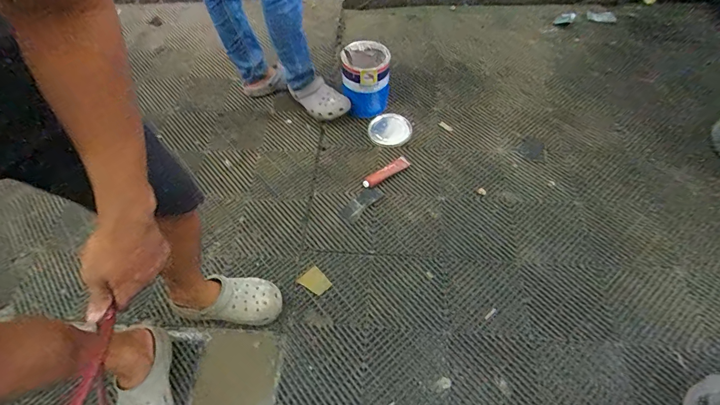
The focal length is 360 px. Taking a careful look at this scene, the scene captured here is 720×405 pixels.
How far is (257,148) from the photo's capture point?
1.30 meters

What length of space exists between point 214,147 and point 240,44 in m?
0.38

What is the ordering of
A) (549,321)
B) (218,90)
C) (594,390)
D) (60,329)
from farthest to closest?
(218,90) > (549,321) > (594,390) > (60,329)

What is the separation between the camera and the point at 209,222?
3.673 ft

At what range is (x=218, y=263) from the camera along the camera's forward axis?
1.05 m

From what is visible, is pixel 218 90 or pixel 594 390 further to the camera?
pixel 218 90

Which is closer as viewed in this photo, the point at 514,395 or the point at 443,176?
the point at 514,395

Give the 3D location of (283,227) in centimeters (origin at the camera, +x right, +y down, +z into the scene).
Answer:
(-23.4, 7.6, 110.8)

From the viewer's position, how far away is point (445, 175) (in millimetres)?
1171

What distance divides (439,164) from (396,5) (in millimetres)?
752

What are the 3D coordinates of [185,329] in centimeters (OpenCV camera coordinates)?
(-45.8, 33.1, 95.3)

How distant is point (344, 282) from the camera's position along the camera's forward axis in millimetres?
993

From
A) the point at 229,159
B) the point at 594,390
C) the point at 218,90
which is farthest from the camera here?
the point at 218,90

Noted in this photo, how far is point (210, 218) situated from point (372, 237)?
1.666 ft

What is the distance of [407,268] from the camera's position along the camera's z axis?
3.307 ft

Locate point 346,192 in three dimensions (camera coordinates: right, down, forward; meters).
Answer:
(-0.042, -0.031, 1.150)

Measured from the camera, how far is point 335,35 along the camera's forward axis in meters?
1.72

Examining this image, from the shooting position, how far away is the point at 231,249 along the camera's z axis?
3.534 feet

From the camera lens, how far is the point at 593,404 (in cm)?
79.7

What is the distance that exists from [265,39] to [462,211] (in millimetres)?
942

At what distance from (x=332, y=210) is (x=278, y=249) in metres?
0.20

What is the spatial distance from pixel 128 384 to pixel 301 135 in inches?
34.32

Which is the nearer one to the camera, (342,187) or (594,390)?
(594,390)
